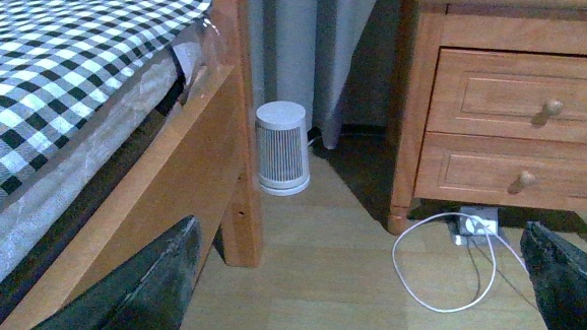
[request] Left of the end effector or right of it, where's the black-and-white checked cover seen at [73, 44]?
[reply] left
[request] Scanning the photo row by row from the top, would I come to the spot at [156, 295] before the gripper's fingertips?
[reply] no
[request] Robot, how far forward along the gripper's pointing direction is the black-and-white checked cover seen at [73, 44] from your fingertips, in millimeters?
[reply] 217mm
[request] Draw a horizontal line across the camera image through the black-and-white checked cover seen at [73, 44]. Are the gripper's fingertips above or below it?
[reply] below
